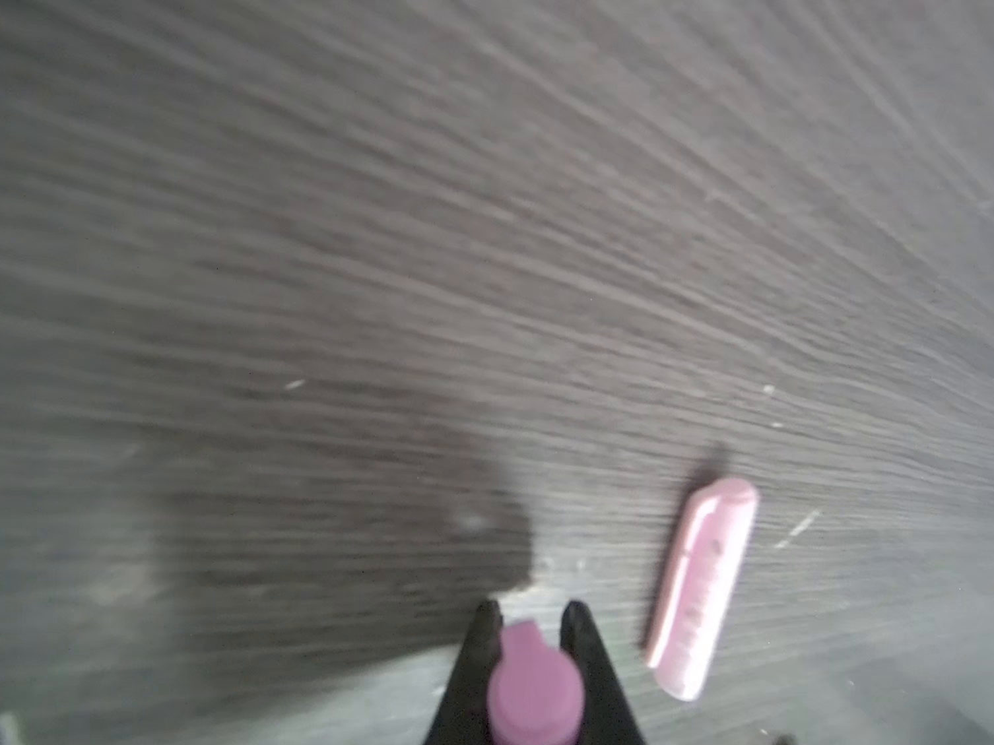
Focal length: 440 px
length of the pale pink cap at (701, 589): 6.1 cm.
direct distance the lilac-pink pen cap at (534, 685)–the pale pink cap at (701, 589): 7.3 cm.
